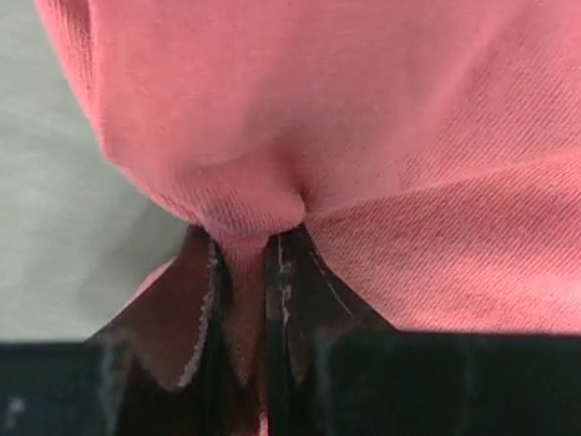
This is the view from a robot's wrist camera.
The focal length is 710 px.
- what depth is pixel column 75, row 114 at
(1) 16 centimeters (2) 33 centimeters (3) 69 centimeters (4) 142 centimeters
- (1)
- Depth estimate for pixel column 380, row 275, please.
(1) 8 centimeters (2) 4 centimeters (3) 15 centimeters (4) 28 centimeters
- (3)
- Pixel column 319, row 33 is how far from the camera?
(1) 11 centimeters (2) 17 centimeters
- (1)
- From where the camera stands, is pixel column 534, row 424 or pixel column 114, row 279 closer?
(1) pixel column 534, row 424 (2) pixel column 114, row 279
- (1)
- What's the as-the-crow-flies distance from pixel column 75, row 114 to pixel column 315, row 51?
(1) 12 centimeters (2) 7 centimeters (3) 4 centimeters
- (2)
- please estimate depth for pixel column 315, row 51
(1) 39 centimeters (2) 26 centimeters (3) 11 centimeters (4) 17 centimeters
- (3)
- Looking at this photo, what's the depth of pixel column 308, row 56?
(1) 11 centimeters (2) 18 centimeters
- (1)
